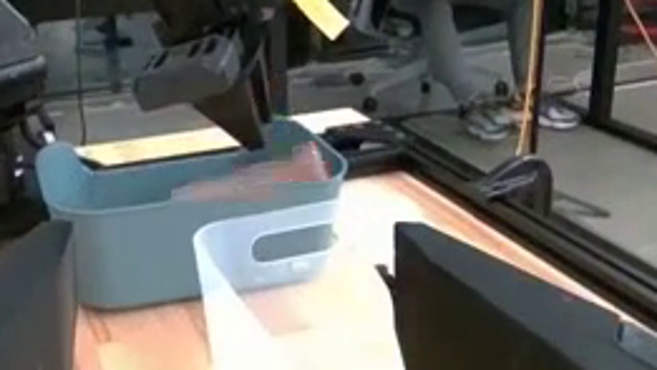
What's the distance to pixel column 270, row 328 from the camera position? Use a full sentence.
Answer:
Pixel column 270, row 328 appears at a camera distance of 52.6 cm.
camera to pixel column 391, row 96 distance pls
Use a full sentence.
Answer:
The distance from the camera to pixel column 391, row 96 is 353.0 cm.
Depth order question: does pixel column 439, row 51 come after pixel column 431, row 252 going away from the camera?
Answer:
Yes.
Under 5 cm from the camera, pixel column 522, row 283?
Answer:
No.
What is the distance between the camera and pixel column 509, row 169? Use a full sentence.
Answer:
From the lens, pixel column 509, row 169 is about 68.9 cm away.
